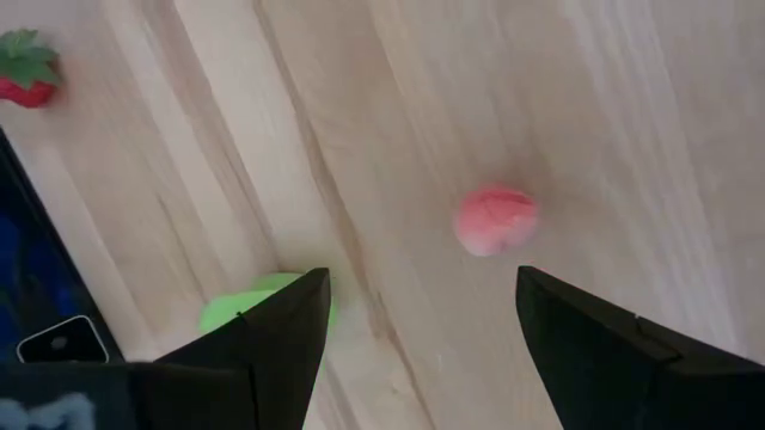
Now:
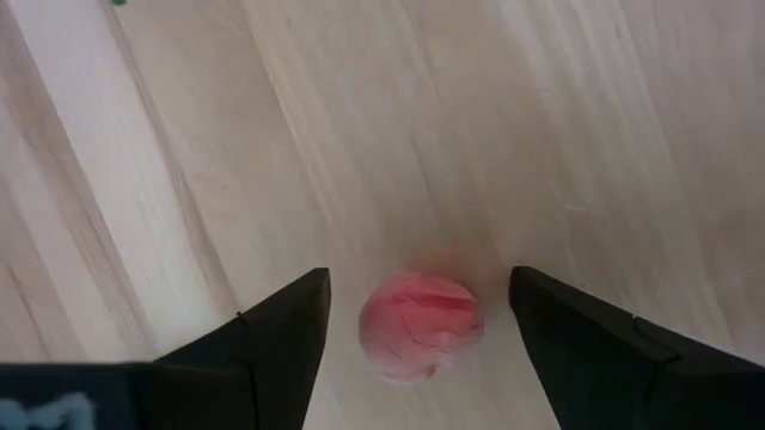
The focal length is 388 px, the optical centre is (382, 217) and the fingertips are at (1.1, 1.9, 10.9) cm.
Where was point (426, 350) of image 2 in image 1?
[504, 227]
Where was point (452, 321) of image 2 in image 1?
[521, 211]
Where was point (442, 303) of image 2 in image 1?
[515, 199]
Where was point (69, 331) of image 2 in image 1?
[207, 242]
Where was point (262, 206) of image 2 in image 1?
[374, 147]
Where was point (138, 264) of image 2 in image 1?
[268, 191]
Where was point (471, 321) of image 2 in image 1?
[533, 212]
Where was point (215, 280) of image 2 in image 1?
[332, 202]
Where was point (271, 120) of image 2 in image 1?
[385, 82]
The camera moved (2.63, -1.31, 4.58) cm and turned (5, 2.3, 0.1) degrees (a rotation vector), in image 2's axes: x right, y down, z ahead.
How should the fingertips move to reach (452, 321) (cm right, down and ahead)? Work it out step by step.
Same point in image 1: (521, 211)
Lens distortion: small
Without the rotation = (521, 211) rotated by (-5, -2.3, -0.1) degrees = (504, 245)
Parallax in y = 245 - 321 = -76 px
Pixels from centre = 245 - 217 = 28 px
Depth = (focal length * move down - pixels from centre * move ahead) / parallax = (388 * (-1.31) - 28 * 4.58) / (-76) = (-508.28 - 128.24) / (-76) = -636.52 / (-76) = 8.4 cm
Right of the camera = (x - centre x) * depth / focal length = (452 - 382) * 8.4 / 388 = 1.5 cm
Down from the camera = (y - centre y) * depth / focal length = (321 - 217) * 8.4 / 388 = 2.3 cm
From the fingertips = (right, down, depth) - fingertips = (1.5, 2.3, 8.4) - (1.1, 1.9, 10.9) = (0.4, 0.4, -2.5) cm
Between the fingers? maybe
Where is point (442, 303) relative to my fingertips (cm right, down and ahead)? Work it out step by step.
Same point in image 1: (515, 199)
Lens distortion: small
Without the rotation = (515, 199) rotated by (-5, -2.3, -0.1) degrees = (498, 233)
Parallax in y = 233 - 303 = -70 px
Pixels from centre = 233 - 217 = 16 px
Depth = (focal length * move down - pixels from centre * move ahead) / parallax = (388 * (-1.31) - 16 * 4.58) / (-70) = (-508.28 - 73.28) / (-70) = -581.56 / (-70) = 8.3 cm
Right of the camera = (x - centre x) * depth / focal length = (442 - 382) * 8.3 / 388 = 1.3 cm
Down from the camera = (y - centre y) * depth / focal length = (303 - 217) * 8.3 / 388 = 1.8 cm
From the fingertips = (right, down, depth) - fingertips = (1.3, 1.8, 8.3) - (1.1, 1.9, 10.9) = (0.2, -0.1, -2.6) cm
Between the fingers? yes
